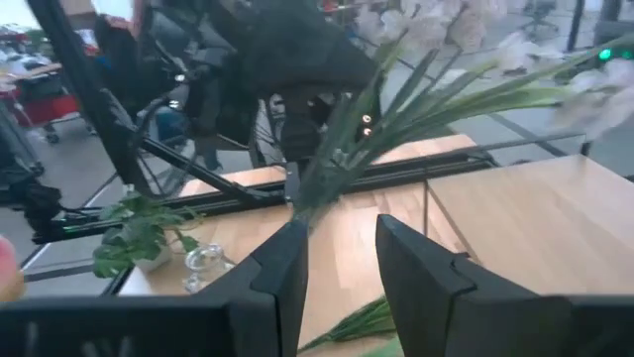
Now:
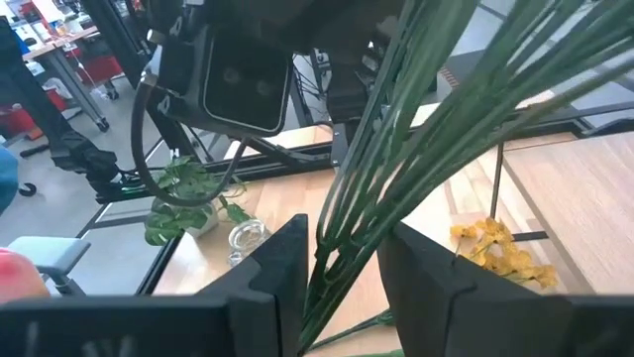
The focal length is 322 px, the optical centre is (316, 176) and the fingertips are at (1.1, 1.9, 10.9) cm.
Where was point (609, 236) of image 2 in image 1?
[513, 249]
